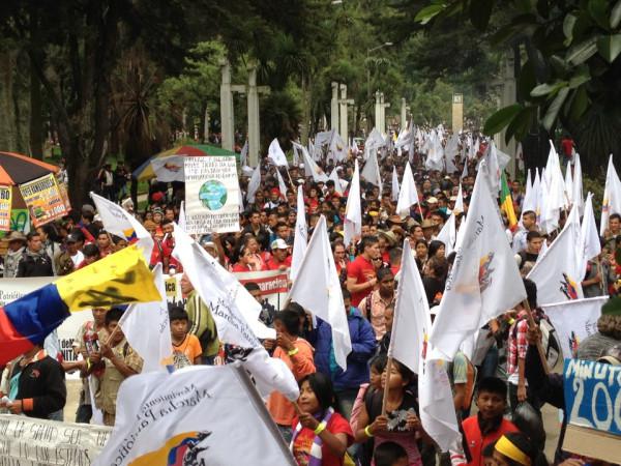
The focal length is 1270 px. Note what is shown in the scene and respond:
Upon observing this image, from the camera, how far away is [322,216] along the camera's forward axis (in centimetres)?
900

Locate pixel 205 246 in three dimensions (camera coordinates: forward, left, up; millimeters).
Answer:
(12367, 1022, -136)

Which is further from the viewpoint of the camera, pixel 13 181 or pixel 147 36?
pixel 147 36

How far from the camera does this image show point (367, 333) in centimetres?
859

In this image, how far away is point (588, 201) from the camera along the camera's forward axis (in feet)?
43.5

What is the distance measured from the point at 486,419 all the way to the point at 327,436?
2.78 ft

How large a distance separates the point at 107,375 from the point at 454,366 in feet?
7.01

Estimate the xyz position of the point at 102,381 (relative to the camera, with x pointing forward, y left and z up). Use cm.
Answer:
(786, 128, -92)

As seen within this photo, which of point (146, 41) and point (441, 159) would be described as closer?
point (146, 41)

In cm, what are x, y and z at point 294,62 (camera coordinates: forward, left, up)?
(4384, 55, 587)

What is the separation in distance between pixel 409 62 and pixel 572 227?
4444 centimetres

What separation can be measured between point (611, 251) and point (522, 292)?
19.7 ft

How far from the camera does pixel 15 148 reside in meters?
27.0

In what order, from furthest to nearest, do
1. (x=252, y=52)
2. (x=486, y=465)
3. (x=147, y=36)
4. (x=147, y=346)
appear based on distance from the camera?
(x=252, y=52) > (x=147, y=36) > (x=147, y=346) > (x=486, y=465)

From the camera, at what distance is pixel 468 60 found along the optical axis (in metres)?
47.2

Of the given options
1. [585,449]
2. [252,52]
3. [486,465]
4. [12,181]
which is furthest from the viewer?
[252,52]

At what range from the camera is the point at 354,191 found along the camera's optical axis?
603 inches

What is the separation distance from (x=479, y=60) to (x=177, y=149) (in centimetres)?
2681

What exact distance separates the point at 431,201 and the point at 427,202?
251 millimetres

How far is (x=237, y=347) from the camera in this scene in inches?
275

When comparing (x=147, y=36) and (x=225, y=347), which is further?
(x=147, y=36)

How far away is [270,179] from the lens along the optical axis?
3059 cm

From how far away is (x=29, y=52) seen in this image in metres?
24.0
